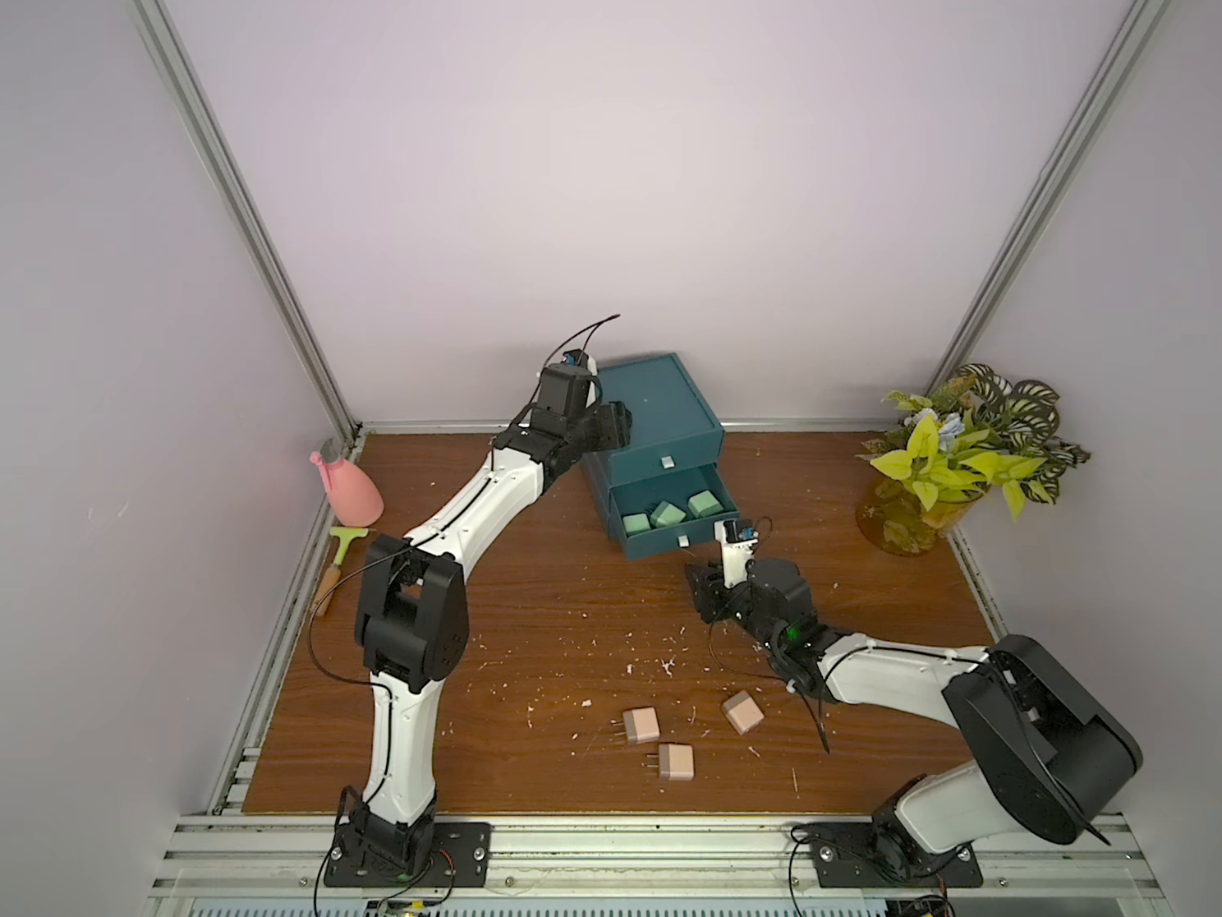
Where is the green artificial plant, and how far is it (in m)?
(980, 430), 0.871 m
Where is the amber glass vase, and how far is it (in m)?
(921, 499), 0.802 m
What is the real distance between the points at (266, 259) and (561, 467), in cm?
63.5
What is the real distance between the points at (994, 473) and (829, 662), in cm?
42.3
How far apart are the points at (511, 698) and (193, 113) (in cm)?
91.2
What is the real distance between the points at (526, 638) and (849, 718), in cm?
49.6
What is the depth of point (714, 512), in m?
0.96
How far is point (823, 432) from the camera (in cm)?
121.9
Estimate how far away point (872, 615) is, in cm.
97.9
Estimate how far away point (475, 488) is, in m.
0.62
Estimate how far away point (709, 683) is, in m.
0.89
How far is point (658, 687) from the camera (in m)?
0.89
